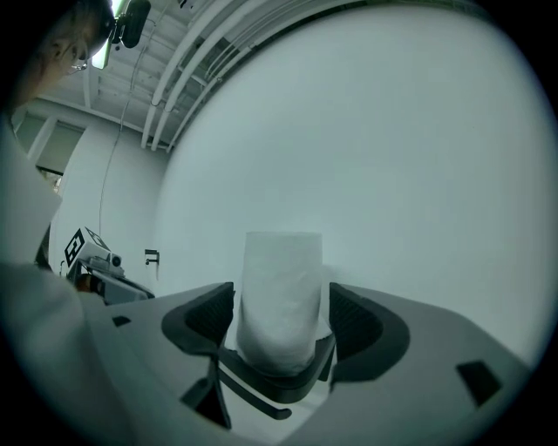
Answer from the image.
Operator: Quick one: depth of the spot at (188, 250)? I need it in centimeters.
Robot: 37.1 cm
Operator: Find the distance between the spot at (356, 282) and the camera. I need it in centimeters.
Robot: 11.5 cm
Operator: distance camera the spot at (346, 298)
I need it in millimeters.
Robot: 61 mm
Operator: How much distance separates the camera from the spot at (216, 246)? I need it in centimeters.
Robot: 27.1 cm
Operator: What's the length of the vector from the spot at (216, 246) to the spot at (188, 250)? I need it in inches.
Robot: 7.4 in
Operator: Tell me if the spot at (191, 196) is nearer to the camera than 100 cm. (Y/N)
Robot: Y
